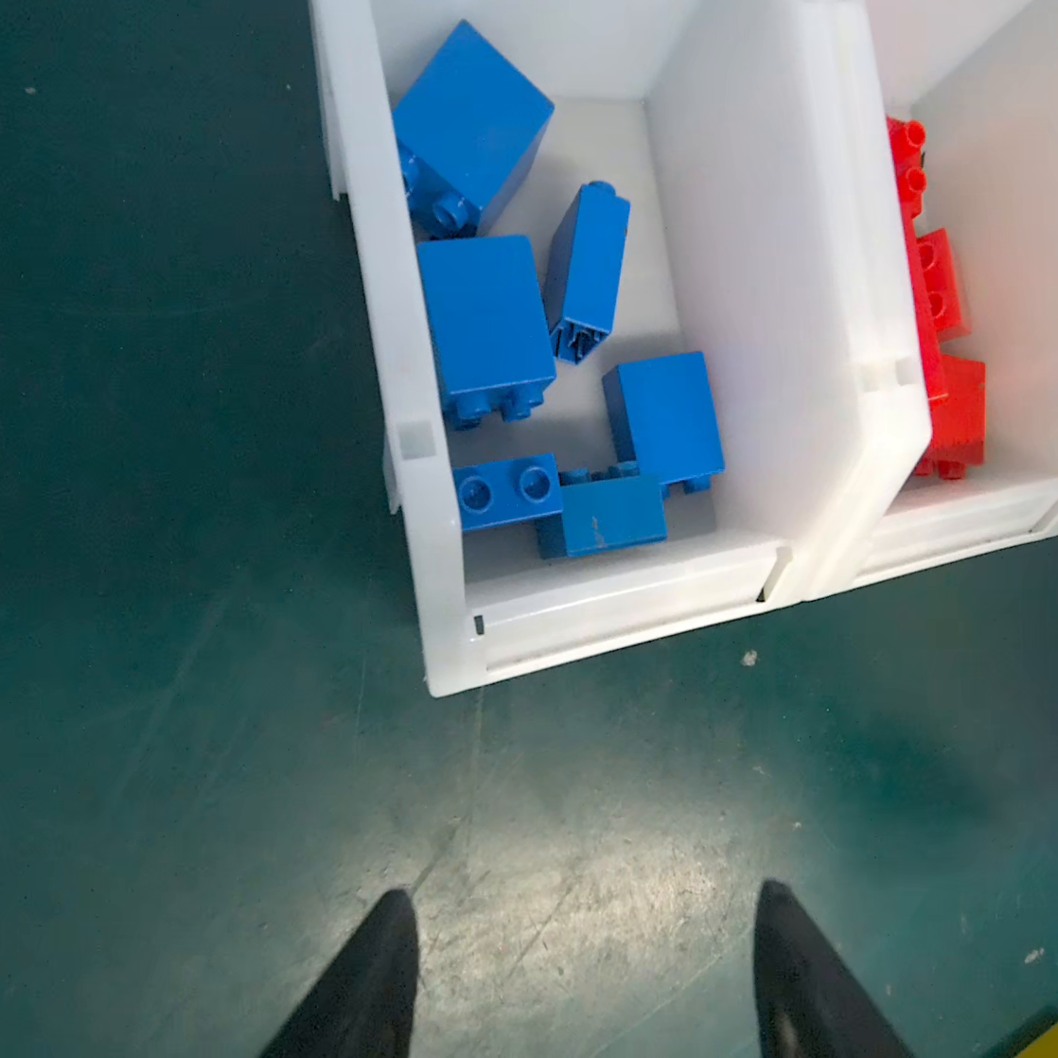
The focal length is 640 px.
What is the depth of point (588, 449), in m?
0.215
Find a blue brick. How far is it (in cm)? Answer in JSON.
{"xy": [661, 397], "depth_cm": 20.7}
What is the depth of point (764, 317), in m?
0.184
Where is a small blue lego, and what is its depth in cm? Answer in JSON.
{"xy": [471, 117], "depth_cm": 17.4}
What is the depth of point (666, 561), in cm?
18.2
